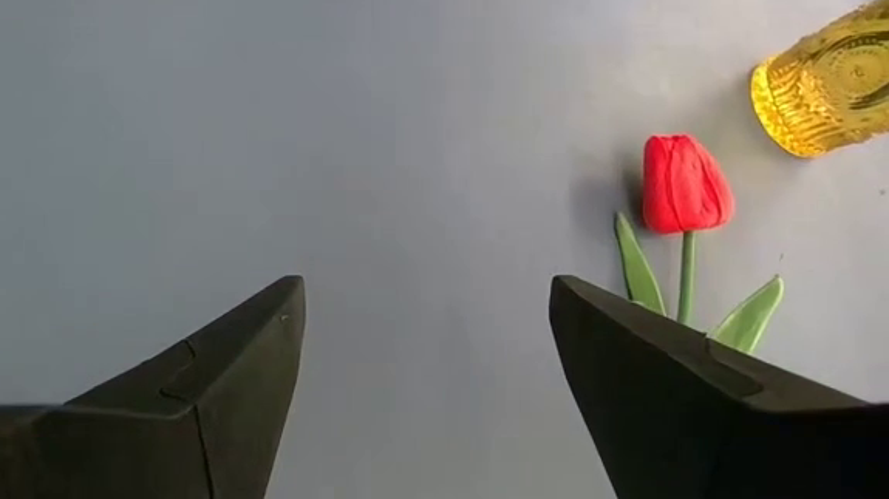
- side shift to align with the stem: 122 mm right.
- L/R of the red tulip w.r.t. gripper: Right.
- tool tip to the yellow vase: 267 mm.
- the red tulip offset from the gripper tips along pointing direction: 101 mm.
